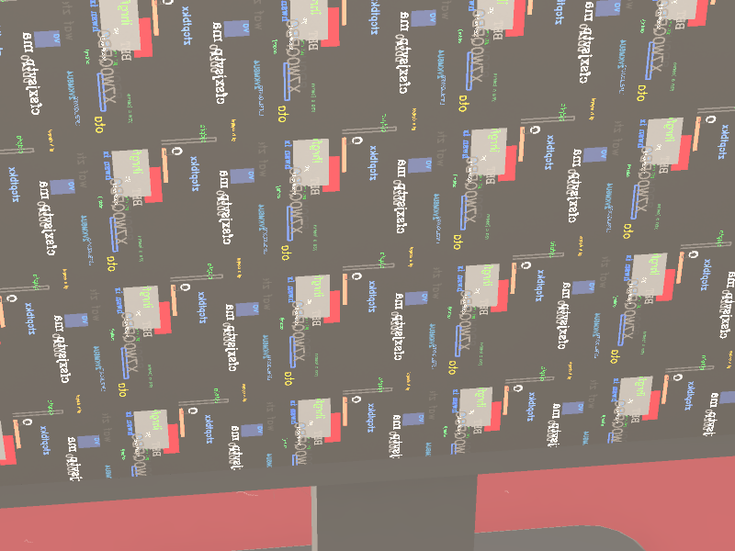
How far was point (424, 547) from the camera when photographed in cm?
81.3

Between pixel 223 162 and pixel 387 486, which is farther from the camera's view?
pixel 387 486

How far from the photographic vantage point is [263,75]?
66.1 cm

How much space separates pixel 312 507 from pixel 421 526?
41 mm

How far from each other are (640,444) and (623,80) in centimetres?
15.3

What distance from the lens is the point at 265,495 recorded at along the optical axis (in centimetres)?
95.5

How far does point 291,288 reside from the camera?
0.715 meters

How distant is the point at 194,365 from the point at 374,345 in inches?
2.24

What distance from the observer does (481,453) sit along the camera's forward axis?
77.2 cm

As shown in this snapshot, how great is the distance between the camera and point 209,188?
68.6cm

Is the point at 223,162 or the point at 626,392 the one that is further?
the point at 626,392

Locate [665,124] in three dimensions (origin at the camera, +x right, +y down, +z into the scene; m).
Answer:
(0.088, -0.045, 0.688)

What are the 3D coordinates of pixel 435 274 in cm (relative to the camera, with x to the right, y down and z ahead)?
(2.1, 0.0, 71.7)

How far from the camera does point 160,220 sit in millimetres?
692

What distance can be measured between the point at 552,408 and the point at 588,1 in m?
0.160

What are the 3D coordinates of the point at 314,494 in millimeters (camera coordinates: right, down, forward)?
(-18, 76, 803)

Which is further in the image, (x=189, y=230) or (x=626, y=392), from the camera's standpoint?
(x=626, y=392)

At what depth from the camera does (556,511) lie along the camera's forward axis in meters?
0.949

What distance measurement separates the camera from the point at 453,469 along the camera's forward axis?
0.775m

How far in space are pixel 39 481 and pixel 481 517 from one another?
0.245m

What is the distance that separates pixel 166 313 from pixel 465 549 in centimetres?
16.2
